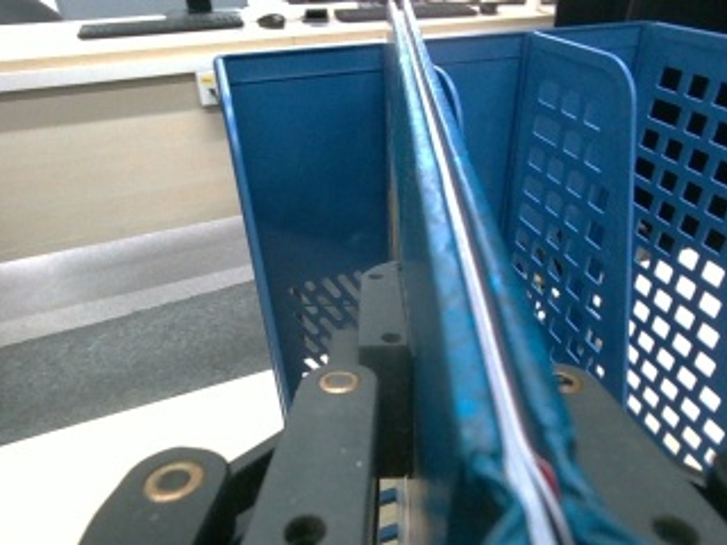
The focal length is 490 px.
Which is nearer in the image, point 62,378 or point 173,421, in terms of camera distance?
point 173,421

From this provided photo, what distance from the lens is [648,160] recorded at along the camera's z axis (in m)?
0.30

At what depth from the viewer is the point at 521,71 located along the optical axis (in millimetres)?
275

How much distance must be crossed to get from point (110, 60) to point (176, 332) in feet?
2.53

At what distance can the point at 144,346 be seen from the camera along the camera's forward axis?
1.48 metres

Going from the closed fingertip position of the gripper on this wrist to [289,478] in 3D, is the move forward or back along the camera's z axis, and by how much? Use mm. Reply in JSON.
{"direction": "back", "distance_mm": 56}

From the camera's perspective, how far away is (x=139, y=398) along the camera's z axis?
1.30 m

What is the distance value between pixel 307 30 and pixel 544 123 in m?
1.35

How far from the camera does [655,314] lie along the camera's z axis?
324mm

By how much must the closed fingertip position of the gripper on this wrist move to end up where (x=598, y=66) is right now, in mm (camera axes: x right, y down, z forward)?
(97, -103, 111)

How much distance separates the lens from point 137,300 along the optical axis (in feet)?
5.43

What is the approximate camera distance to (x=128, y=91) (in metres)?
1.27

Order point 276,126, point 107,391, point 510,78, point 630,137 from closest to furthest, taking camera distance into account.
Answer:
point 630,137, point 276,126, point 510,78, point 107,391

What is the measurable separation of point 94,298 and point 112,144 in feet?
1.96

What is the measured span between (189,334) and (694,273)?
1429 mm

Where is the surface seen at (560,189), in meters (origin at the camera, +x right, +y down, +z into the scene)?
(0.108, -0.046, 0.269)

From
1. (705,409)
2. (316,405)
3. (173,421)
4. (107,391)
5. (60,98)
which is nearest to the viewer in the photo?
(316,405)

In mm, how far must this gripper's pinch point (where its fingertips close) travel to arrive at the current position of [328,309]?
212

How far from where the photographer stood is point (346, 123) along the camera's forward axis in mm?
265

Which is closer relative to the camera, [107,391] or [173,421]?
[173,421]

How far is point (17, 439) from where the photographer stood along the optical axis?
1210 millimetres

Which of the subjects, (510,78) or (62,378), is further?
(62,378)

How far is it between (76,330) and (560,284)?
5.299ft

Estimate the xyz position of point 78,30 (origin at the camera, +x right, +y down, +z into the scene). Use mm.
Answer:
(-852, -724, 1485)

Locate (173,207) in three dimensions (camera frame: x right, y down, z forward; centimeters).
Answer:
(-56.7, -19.4, 148.8)

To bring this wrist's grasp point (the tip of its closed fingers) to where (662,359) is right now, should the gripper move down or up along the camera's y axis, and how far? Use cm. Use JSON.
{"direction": "down", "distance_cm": 5.2}

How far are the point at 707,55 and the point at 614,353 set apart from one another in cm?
16.6
